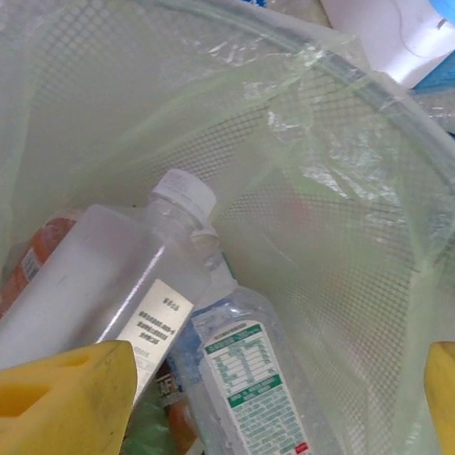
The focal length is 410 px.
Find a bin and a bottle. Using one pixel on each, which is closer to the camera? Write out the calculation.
Bin: pixel (97, 74), depth ≈ 14.1 cm
Bottle: pixel (124, 278), depth ≈ 16.8 cm
Comparison: 14.1 < 16.8
Answer: bin
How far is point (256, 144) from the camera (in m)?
0.176
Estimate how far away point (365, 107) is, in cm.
14.6
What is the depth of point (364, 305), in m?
0.201
